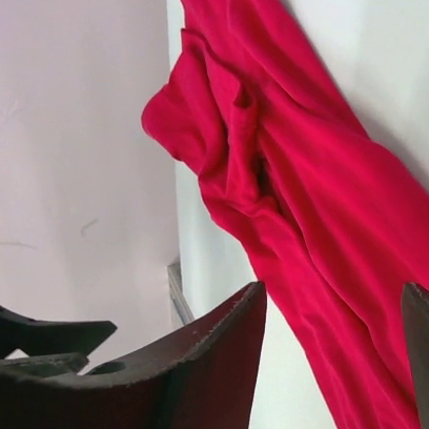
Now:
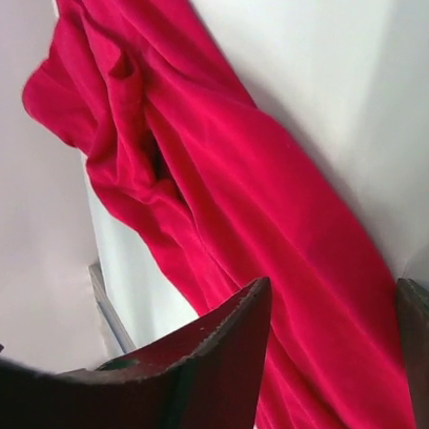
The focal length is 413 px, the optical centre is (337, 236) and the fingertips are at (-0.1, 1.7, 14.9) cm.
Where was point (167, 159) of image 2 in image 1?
[278, 179]
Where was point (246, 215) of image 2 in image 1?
[354, 234]
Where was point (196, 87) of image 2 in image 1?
[314, 119]
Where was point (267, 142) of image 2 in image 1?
[384, 171]
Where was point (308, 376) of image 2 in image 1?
[404, 385]
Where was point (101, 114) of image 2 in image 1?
[213, 134]
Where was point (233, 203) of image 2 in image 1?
[342, 222]
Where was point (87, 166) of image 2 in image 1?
[199, 180]
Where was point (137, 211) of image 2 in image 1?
[240, 223]
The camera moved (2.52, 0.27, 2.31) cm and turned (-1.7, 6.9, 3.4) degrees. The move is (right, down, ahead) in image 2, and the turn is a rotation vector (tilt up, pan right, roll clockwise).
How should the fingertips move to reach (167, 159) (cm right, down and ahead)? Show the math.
Same point in image 1: (278, 179)
Lens distortion: small
Corrected for the turn = (278, 179) rotated by (1.7, -6.9, -3.4) degrees = (222, 170)
Parallax in x = 222 - 167 = 55 px
Pixels from centre = 222 - 337 = -115 px
Depth = (focal length × move right - pixels from centre × move ahead) / parallax = (413 × 2.52 - (-115) × 2.31) / 55 = (1040.76 - (-265.65)) / 55 = 1306.41 / 55 = 23.8 cm
Right of the camera = (x - centre x) × depth / focal length = (167 - 337) × 23.8 / 413 = -9.8 cm
Down from the camera = (y - centre y) × depth / focal length = (159 - 236) × 23.8 / 413 = -4.4 cm
From the fingertips = (right, down, depth) - fingertips = (-9.8, -4.4, 23.8) - (-0.1, 1.7, 14.9) = (-9.7, -6.1, 8.9) cm
Is that point where the fingertips would close? no
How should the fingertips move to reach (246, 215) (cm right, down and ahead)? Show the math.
Same point in image 1: (354, 234)
Lens distortion: small
Corrected for the turn = (354, 234) rotated by (1.7, -6.9, -3.4) degrees = (304, 222)
Parallax in x = 304 - 246 = 58 px
Pixels from centre = 304 - 337 = -33 px
Depth = (focal length × move right - pixels from centre × move ahead) / parallax = (413 × 2.52 - (-33) × 2.31) / 58 = (1040.76 - (-76.23)) / 58 = 1116.99 / 58 = 19.3 cm
Right of the camera = (x - centre x) × depth / focal length = (246 - 337) × 19.3 / 413 = -4.3 cm
Down from the camera = (y - centre y) × depth / focal length = (215 - 236) × 19.3 / 413 = -1.0 cm
From the fingertips = (right, down, depth) - fingertips = (-4.3, -1.0, 19.3) - (-0.1, 1.7, 14.9) = (-4.2, -2.7, 4.4) cm
Is that point where the fingertips would close? no
